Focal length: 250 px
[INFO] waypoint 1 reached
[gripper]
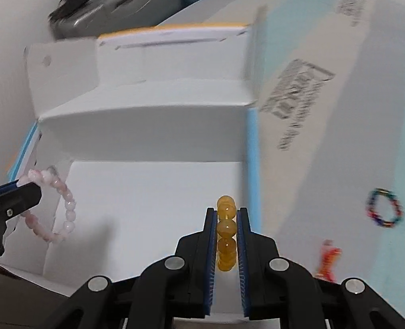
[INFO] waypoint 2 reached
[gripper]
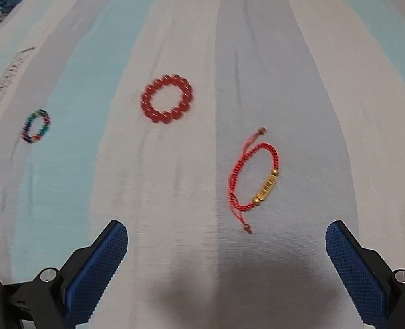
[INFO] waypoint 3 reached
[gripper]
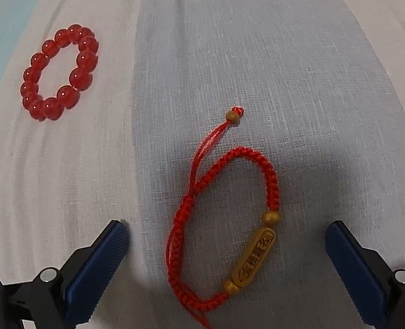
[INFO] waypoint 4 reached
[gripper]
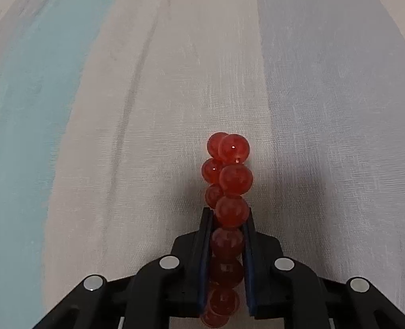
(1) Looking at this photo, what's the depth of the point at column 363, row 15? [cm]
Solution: 16.0cm
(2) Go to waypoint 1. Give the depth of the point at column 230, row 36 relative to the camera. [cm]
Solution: 44.6cm
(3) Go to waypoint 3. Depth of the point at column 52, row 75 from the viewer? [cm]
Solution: 14.4cm
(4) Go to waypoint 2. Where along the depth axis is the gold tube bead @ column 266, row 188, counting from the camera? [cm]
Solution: 24.3cm
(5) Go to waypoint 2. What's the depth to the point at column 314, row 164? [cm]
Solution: 24.6cm
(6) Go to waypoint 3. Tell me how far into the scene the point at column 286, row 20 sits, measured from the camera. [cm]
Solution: 12.2cm
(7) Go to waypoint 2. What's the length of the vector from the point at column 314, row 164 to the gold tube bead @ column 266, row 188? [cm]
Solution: 6.1cm
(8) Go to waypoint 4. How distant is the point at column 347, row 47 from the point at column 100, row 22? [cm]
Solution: 22.7cm
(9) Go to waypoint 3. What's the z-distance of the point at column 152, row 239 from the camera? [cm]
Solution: 10.8cm
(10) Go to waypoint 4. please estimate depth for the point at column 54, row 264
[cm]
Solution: 13.7cm
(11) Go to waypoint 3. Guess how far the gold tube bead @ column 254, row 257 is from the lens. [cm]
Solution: 9.8cm
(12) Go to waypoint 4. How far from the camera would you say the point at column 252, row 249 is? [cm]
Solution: 8.4cm
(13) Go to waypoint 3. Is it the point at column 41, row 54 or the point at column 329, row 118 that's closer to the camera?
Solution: the point at column 329, row 118
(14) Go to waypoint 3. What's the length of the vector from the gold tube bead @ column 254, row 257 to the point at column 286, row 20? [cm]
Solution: 13.1cm
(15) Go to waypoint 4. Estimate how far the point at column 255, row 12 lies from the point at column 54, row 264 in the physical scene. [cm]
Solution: 24.5cm
